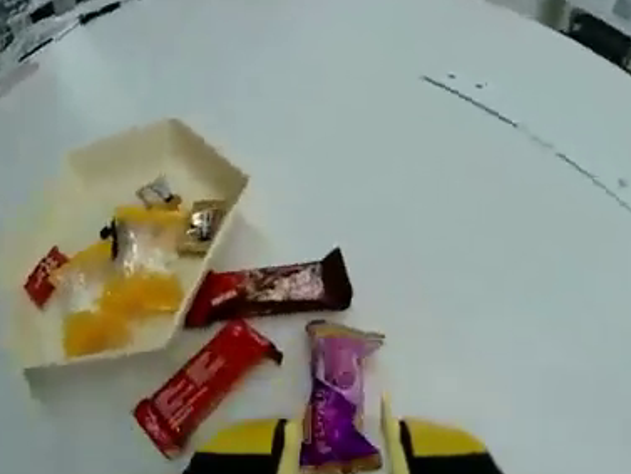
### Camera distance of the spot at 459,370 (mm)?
174

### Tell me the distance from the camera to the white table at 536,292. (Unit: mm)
200

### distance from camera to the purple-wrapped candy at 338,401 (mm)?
142

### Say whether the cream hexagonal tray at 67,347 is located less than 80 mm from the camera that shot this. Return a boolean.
false

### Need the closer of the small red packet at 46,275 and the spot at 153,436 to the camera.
spot at 153,436

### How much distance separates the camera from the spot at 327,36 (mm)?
451

